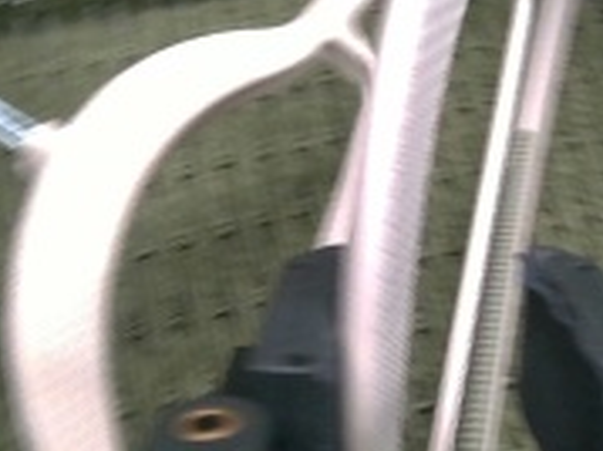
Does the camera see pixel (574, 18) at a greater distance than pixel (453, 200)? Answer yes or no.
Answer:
yes
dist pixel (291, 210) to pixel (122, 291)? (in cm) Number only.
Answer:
5.9
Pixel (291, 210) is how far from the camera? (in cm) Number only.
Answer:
24.3
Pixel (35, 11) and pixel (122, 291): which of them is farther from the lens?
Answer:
pixel (35, 11)
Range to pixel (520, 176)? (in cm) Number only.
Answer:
24.7
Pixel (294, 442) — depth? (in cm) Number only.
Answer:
7.8
